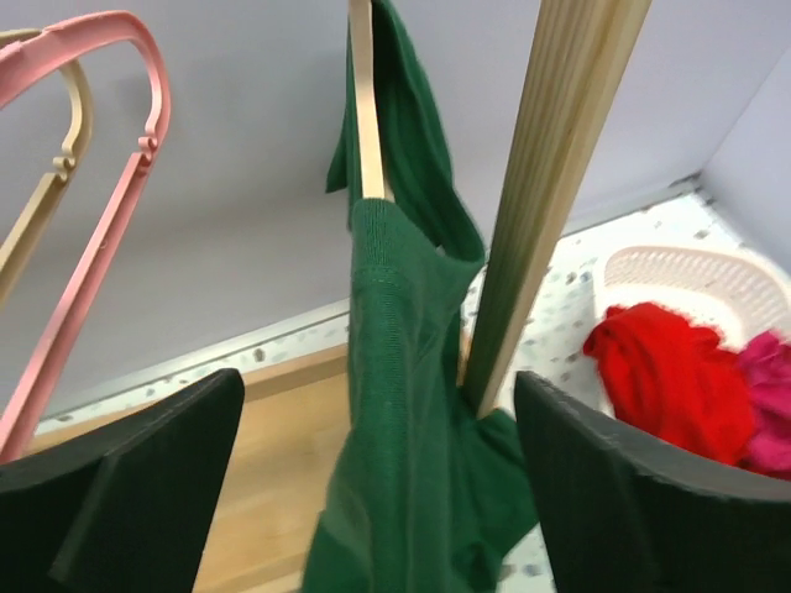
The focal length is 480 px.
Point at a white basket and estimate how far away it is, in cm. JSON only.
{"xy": [732, 290], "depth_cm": 64.3}
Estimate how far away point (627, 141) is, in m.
0.671
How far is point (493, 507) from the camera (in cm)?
48.4
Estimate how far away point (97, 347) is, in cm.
58.9
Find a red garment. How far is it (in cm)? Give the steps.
Location: (676, 386)
Edges: (586, 340), (750, 411)
Size in pixels = √((750 - 586)² + (411 - 340)²) = 179 px
True size ≈ 17.3 cm
Depth = focal length · true size / size in pixels = 480 · 17.3 / 179 = 46.4 cm
